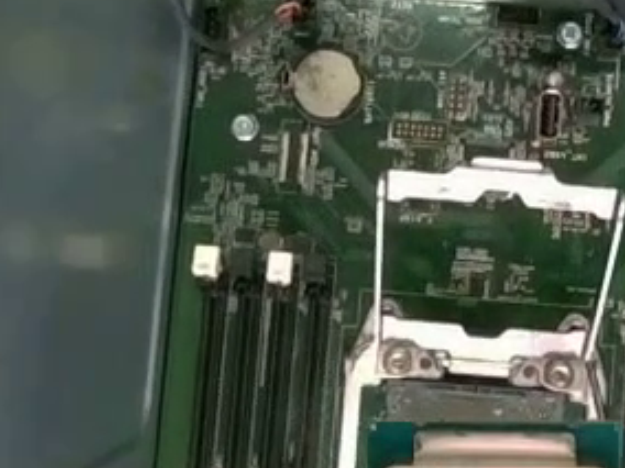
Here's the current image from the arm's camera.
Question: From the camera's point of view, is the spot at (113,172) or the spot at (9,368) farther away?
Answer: the spot at (113,172)

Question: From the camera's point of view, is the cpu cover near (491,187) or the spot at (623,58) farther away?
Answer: the spot at (623,58)

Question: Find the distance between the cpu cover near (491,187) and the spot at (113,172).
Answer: 0.092 meters

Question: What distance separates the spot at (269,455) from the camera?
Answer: 0.259 meters

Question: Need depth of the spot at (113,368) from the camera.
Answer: 0.232 meters

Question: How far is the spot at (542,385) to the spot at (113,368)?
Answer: 0.116 meters

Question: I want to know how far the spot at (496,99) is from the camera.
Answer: 0.254 meters

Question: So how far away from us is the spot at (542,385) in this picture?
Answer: 0.245 meters

